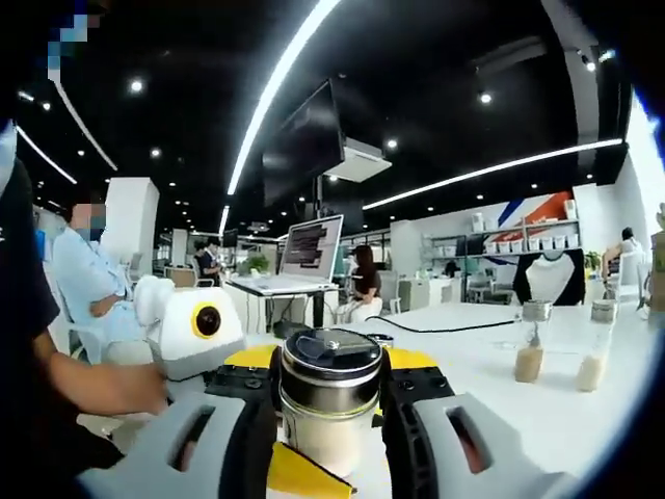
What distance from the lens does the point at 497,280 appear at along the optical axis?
3.34 m

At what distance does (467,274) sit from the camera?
318.8cm

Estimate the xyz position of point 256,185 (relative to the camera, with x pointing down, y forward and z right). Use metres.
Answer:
(-1.491, 4.802, -1.739)

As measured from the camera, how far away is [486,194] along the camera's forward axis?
4284 mm

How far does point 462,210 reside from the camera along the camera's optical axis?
4884 millimetres

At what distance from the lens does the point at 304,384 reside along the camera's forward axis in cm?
8.2

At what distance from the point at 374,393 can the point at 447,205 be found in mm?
6060

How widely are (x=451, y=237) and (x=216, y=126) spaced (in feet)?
18.22

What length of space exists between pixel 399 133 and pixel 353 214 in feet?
6.30

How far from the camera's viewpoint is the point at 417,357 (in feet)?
0.28

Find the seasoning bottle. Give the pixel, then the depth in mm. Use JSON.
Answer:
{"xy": [330, 405], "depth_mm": 81}

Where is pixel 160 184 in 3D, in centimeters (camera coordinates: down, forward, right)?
(-167.5, 425.2, -440.5)

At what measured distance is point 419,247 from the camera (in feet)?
18.25

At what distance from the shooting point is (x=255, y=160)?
3851 millimetres

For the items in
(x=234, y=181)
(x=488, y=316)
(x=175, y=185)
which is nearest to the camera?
(x=488, y=316)

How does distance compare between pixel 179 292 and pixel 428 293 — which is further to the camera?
pixel 428 293

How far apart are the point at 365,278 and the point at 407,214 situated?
401.5cm

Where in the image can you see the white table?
[499, 395]

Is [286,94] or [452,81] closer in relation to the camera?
[452,81]
